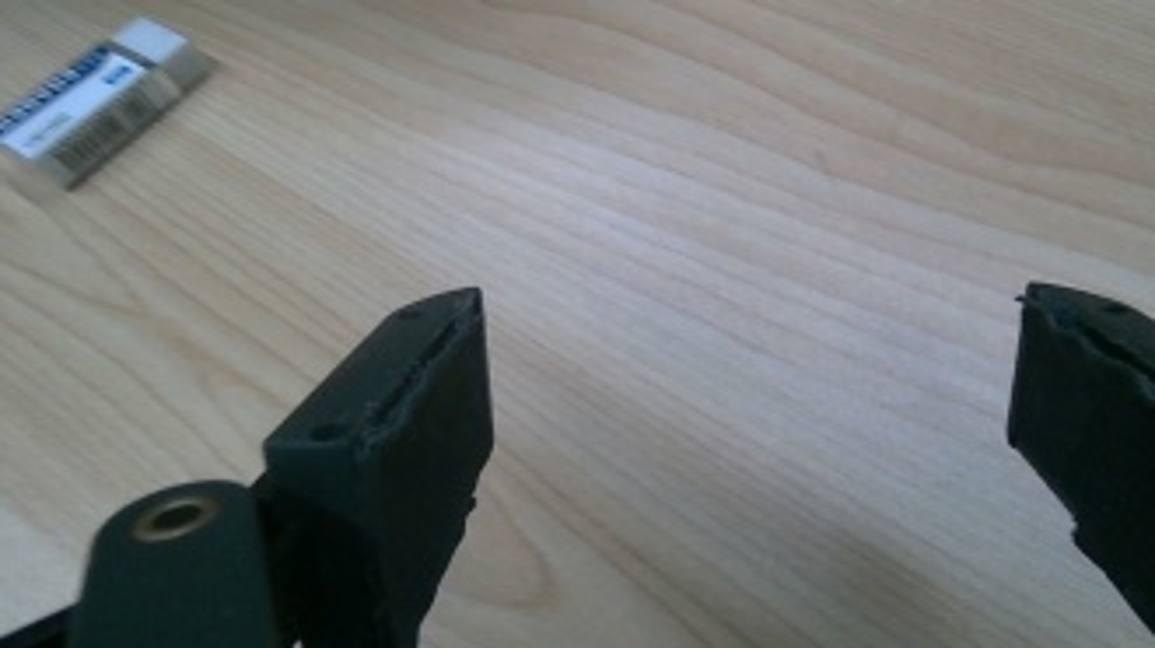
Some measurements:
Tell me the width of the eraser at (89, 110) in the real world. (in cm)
2.1 cm.
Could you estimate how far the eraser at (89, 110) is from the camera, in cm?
16.5 cm.
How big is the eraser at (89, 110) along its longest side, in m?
0.042 m.
